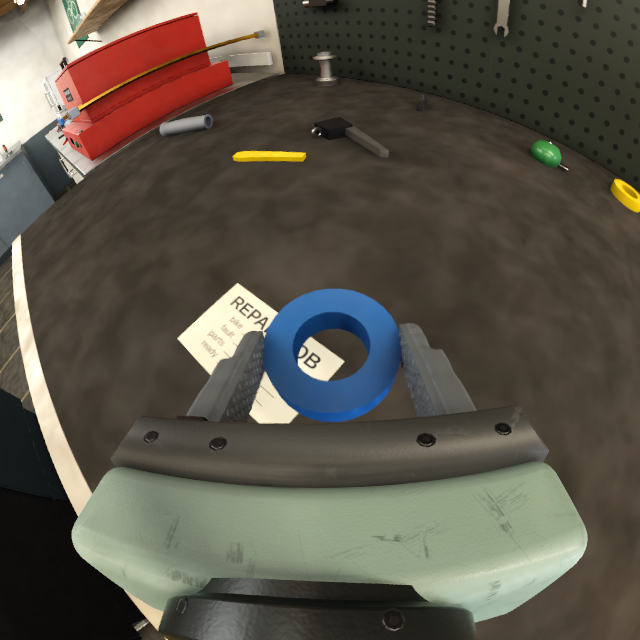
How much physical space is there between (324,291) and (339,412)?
0.070 metres

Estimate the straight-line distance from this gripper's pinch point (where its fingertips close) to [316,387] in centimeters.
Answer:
2.8

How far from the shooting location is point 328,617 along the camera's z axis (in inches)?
1.04

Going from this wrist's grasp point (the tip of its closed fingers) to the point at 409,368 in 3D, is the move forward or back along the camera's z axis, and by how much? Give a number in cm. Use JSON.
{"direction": "back", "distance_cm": 3.2}

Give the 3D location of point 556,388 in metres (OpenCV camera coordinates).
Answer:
(0.192, 0.056, 0.195)

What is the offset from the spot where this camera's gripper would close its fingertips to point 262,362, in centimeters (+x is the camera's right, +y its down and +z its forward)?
(-3.6, 0.9, -0.9)

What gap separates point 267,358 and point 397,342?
2.64 inches

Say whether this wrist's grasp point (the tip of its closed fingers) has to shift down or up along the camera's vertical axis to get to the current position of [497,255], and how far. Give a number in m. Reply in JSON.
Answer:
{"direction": "up", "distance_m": 0.078}

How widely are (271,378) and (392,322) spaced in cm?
6.9

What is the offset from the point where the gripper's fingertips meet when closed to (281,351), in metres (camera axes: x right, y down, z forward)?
(-0.026, 0.003, -0.006)

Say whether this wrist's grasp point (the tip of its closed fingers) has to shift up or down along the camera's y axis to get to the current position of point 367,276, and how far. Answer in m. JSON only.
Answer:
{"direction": "up", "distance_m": 0.051}

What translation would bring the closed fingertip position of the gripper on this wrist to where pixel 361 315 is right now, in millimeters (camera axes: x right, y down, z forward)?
(16, -15, 1)

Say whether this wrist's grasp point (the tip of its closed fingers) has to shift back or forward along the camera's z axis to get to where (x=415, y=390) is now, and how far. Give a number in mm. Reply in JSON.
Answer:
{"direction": "back", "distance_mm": 43}

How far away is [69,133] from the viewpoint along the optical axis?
1.966 ft

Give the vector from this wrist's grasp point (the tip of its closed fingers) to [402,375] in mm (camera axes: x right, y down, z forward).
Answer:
(54, 28, 55)

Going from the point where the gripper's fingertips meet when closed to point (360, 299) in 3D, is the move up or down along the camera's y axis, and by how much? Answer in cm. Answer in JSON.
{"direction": "up", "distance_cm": 2.4}

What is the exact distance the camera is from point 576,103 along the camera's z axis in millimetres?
341

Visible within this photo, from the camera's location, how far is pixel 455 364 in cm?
21.8

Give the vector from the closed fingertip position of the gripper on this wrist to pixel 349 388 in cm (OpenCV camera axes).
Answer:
(0.8, 2.0, -2.0)

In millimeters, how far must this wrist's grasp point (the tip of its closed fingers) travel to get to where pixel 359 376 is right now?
26
